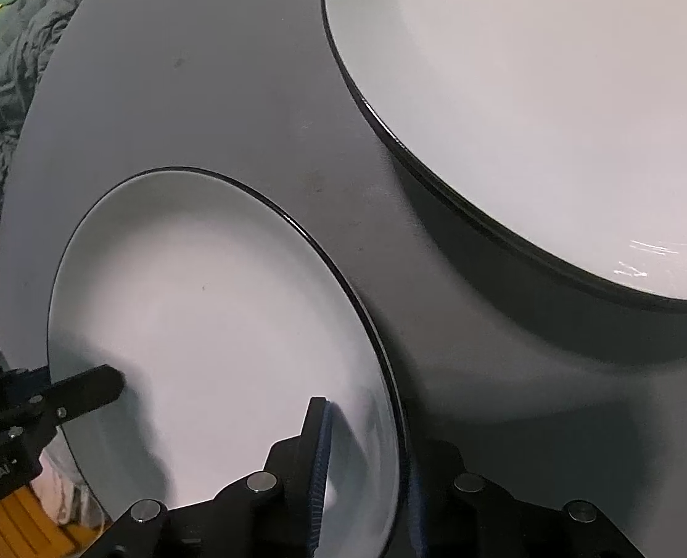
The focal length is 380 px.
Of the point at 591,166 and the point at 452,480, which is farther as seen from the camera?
the point at 591,166

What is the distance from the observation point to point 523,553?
47 mm

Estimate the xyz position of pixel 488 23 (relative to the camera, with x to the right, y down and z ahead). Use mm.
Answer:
(47, -89, 101)

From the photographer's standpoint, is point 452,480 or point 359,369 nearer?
point 452,480

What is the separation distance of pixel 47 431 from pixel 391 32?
192mm

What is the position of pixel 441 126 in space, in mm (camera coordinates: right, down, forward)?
(28, -45, 102)

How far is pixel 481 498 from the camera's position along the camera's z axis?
0.064m

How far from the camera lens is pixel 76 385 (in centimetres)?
13.3

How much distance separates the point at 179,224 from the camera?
0.439 ft

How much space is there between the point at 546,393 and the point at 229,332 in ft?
0.372

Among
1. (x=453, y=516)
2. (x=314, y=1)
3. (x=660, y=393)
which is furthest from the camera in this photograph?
(x=314, y=1)

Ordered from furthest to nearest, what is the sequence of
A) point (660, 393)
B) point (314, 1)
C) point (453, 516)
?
point (314, 1)
point (660, 393)
point (453, 516)

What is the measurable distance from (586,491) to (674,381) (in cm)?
5.0

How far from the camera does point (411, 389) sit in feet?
0.397

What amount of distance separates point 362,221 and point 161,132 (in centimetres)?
11.1

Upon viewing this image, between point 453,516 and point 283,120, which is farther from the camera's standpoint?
point 283,120

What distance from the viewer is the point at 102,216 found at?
0.132m

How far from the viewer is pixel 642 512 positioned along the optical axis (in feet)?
0.292

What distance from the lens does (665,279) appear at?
0.073 metres

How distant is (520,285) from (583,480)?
7.4cm

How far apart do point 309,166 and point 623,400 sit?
136 millimetres

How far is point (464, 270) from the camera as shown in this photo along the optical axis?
4.55 inches

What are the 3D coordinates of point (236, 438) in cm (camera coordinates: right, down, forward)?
(-4.3, 6.2, 13.7)
